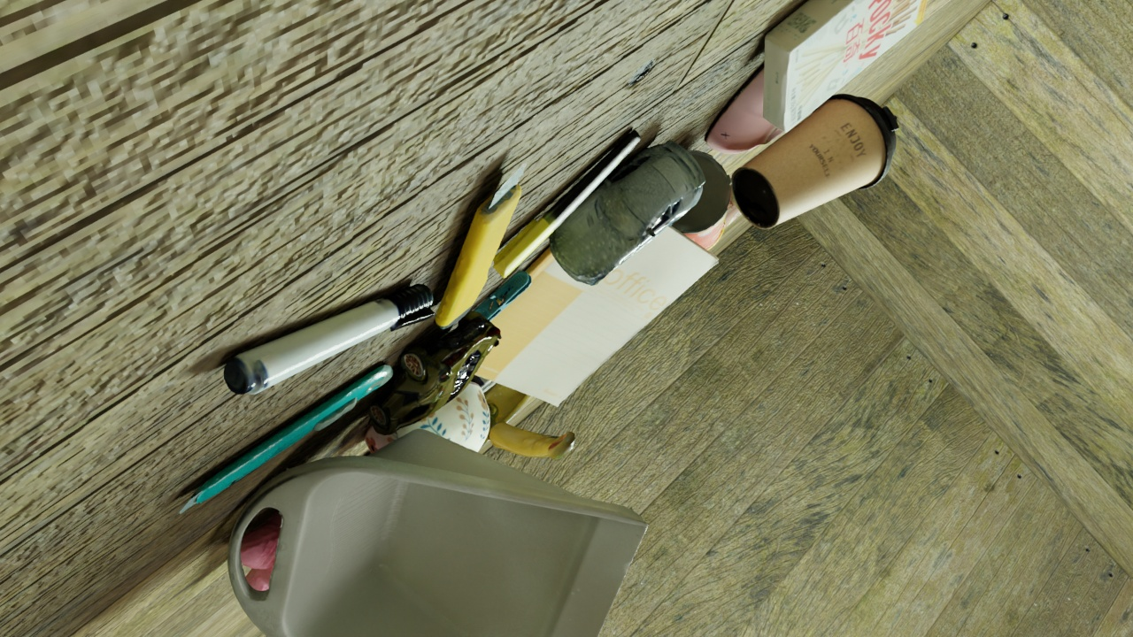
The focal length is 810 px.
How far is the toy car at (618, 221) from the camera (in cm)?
56.9
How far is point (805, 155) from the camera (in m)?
0.691
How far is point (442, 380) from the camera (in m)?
0.592
